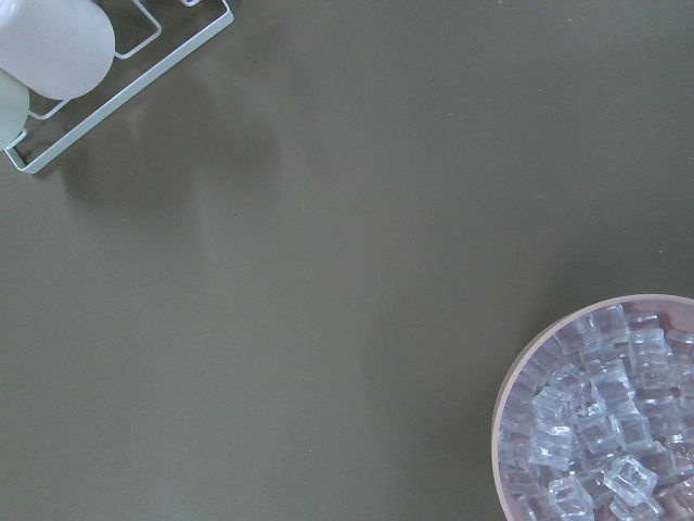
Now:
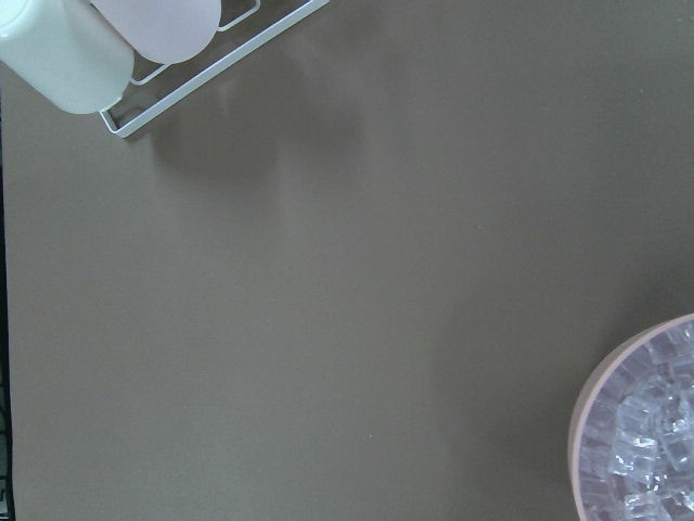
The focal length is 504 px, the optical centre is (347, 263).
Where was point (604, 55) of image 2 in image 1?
[501, 60]
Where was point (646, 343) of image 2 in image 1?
[555, 336]
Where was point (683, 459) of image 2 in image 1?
[599, 441]
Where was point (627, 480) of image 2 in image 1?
[550, 467]
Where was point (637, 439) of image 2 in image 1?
[554, 427]
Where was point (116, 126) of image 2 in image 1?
[24, 163]
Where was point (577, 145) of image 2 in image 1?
[483, 149]
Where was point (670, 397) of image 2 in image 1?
[583, 384]
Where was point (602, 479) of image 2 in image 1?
[525, 469]
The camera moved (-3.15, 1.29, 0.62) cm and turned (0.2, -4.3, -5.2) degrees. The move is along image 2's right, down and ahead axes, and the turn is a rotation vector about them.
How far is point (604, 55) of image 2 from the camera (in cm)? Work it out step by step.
In image 1: (501, 60)
Lens distortion: small
With the camera's turn undone = (501, 60) rotated by (-0.2, 4.3, 5.2) degrees = (562, 73)
Disparity in x = 562 - 604 = -42 px
Pixels from centre = 562 - 347 = 215 px
Depth = (focal length * move right - pixels from centre * move ahead) / disparity = (504 * (-3.15) - 215 * 0.62) / (-42) = (-1587.6 - 133.3) / (-42) = -1720.9 / (-42) = 41.0 cm
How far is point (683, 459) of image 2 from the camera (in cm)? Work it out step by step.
In image 1: (599, 441)
Lens distortion: small
With the camera's turn undone = (599, 441) rotated by (-0.2, 4.3, 5.2) degrees = (630, 475)
Disparity in x = 630 - 683 = -53 px
Pixels from centre = 630 - 347 = 283 px
Depth = (focal length * move right - pixels from centre * move ahead) / disparity = (504 * (-3.15) - 283 * 0.62) / (-53) = (-1587.6 - 175.46) / (-53) = -1763.06 / (-53) = 33.3 cm
